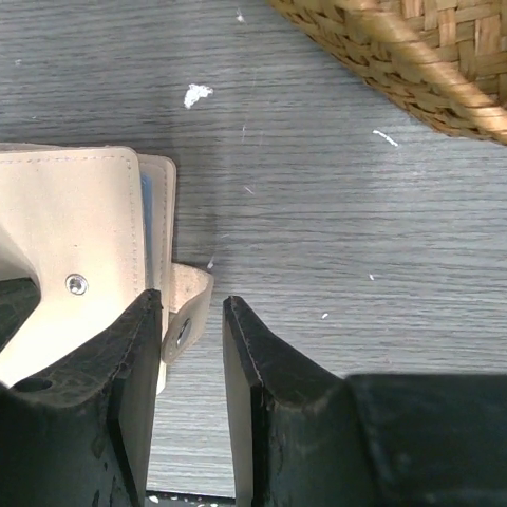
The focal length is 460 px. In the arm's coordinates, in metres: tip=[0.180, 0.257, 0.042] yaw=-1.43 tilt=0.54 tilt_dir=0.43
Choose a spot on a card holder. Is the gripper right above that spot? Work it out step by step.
Card holder: at (61, 210)
Where the gripper would land: (206, 268)
Gap right in the image ≈ -0.047 m
Gap up in the image ≈ 0.027 m
Image right, in the arm's axes = (cos(yaw), sin(yaw)) = (cos(-1.43), sin(-1.43)) = (0.140, -0.990)
Image up, in the arm's axes = (-sin(yaw), cos(yaw)) = (0.990, 0.140)
Move = gap right × image right + gap up × image up = -0.047 × (0.140, -0.990) + 0.027 × (0.990, 0.140) = (0.020, 0.050) m
Goal = tip + move = (0.180, 0.257) + (0.020, 0.050) = (0.200, 0.307) m
Distance to move = √(0.020² + 0.050²) = 0.054 m
Lined up (within 0.02 m)? 0.054 ≥ 0.02, so no
